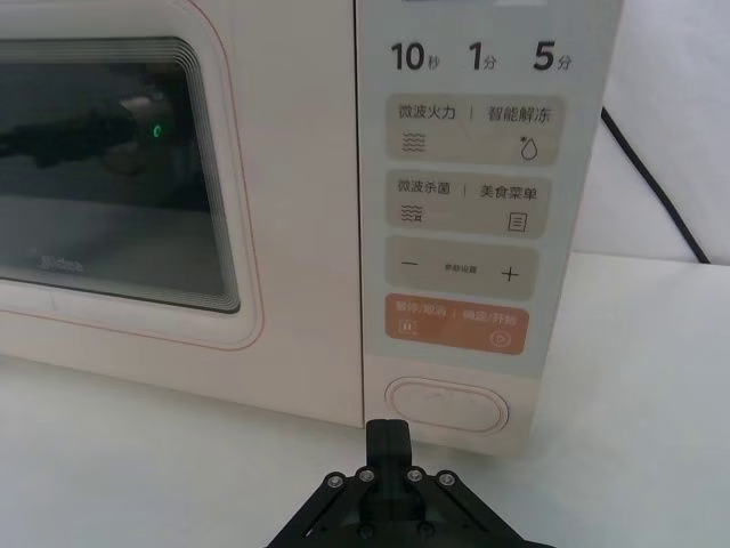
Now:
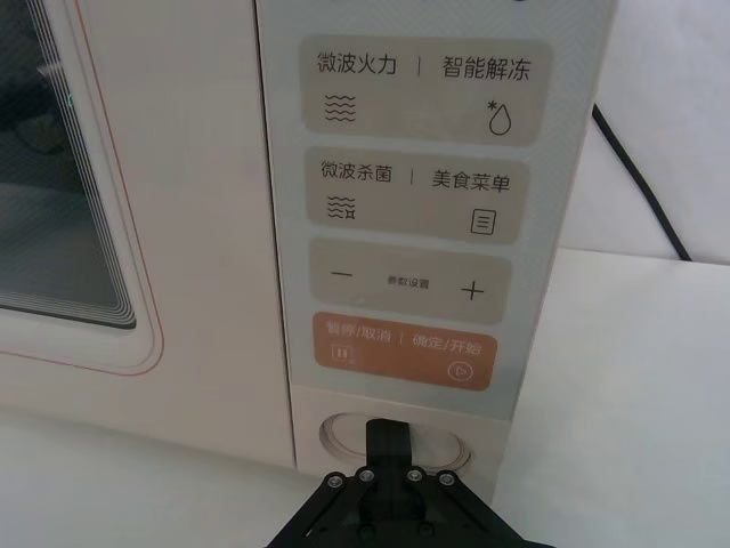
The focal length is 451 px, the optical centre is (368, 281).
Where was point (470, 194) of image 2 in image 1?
[507, 202]
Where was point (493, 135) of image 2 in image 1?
[524, 159]
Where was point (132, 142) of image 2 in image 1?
[256, 168]
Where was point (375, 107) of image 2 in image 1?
[439, 142]
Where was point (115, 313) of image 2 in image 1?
[223, 301]
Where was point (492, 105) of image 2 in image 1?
[523, 139]
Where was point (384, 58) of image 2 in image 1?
[447, 108]
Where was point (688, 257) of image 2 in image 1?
[707, 260]
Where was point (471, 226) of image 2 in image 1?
[508, 225]
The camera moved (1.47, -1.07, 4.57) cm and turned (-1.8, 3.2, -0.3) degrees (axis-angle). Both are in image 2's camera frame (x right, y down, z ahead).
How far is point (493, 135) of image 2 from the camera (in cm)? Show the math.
Match in image 1: (524, 159)
Lens distortion: small
Corrected for the turn = (524, 159) rotated by (1.8, -3.2, 0.3) degrees = (498, 147)
Disparity in y = 147 - 135 = 12 px
Pixels from centre = 147 - 281 = -134 px
Depth = (focal length * move down - pixels from centre * move ahead) / disparity = (451 * (-1.07) - (-134) * 4.57) / 12 = (-482.57 - (-612.38)) / 12 = 129.81 / 12 = 10.8 cm
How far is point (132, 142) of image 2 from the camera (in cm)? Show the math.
Match in image 1: (256, 168)
Lens distortion: small
Corrected for the turn = (256, 168) rotated by (1.8, -3.2, 0.3) degrees = (228, 150)
Disparity in x = 228 - 132 = 96 px
Pixels from centre = 228 - 368 = -140 px
Depth = (focal length * move right - pixels from centre * move ahead) / disparity = (451 * 1.47 - (-140) * 4.57) / 96 = (662.97 - (-639.8)) / 96 = 1302.77 / 96 = 13.6 cm
